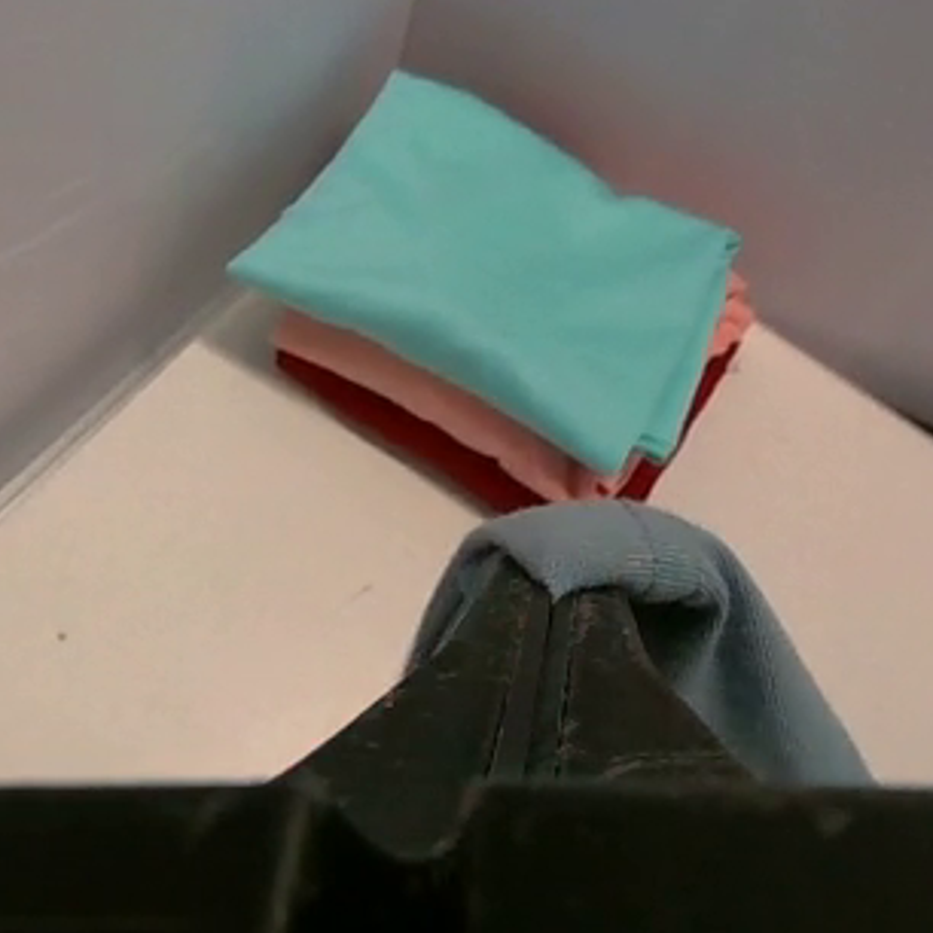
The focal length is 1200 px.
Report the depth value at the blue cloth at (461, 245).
674 millimetres.

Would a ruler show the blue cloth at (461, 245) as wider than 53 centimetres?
No.

